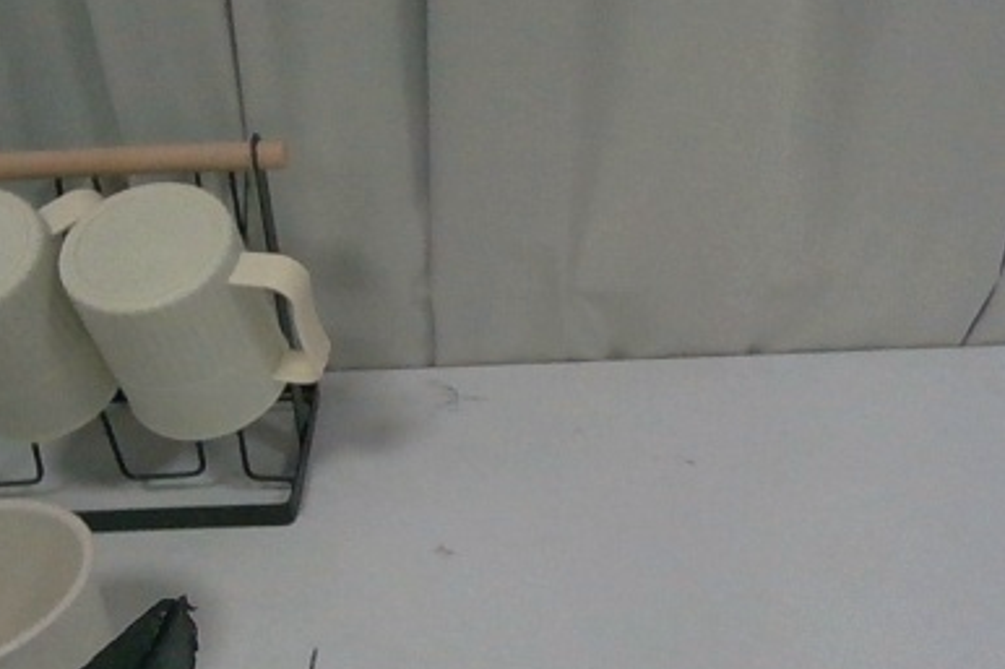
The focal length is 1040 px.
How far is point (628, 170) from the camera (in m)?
0.562
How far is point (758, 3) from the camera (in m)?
0.510
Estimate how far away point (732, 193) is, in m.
0.575
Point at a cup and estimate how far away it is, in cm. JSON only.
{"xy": [162, 282], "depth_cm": 42.7}
